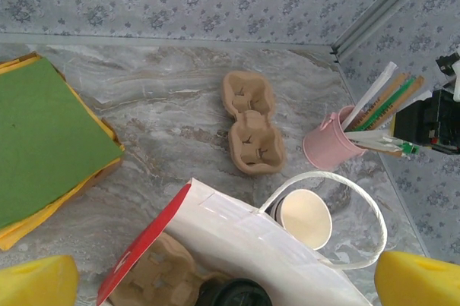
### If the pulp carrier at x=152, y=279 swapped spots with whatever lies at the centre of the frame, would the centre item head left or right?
left

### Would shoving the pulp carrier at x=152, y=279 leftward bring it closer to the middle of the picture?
no

